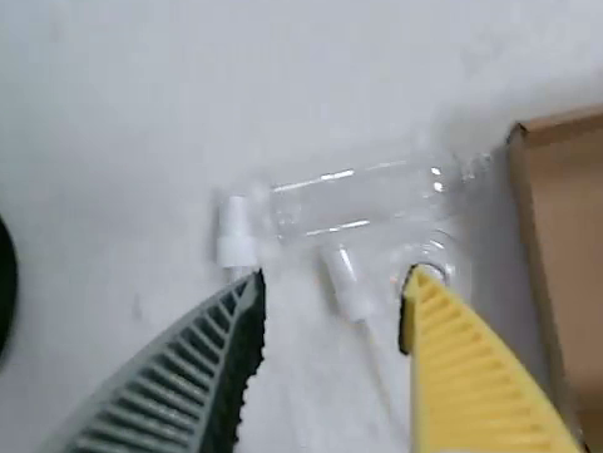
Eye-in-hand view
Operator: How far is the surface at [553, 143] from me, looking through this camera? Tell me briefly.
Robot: Looks like 11.7 inches.
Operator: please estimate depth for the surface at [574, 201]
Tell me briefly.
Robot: Depth: 11.5 inches.
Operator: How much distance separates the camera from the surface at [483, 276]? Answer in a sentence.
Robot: I'd estimate 11.8 inches.
